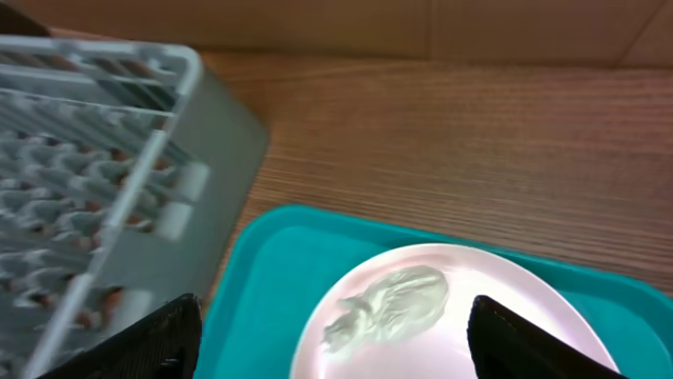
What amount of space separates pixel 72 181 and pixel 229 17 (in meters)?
0.23

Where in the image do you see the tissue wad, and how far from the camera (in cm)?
[389, 306], 21.4 cm

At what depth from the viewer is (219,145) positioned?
26.7 cm

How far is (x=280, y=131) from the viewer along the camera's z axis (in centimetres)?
32.8

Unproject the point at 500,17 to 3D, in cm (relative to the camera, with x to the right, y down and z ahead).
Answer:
(12.5, -12.8, 25.4)

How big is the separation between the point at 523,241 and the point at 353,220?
0.393ft

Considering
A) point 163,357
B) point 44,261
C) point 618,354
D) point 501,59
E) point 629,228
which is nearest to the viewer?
point 163,357

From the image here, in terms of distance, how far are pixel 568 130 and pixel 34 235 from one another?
0.50m

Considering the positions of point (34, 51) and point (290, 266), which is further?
point (34, 51)

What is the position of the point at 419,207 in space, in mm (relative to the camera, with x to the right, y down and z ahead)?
(66, 15, 265)

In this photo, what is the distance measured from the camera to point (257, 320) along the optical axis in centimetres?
25.9

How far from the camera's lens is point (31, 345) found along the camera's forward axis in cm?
28.9

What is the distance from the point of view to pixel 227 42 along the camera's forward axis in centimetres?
37.0

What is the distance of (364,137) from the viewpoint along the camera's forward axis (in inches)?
11.89

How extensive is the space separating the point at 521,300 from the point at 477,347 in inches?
5.50

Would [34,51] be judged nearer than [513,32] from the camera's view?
No

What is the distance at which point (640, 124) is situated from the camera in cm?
24.8

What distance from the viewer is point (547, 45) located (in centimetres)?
26.6
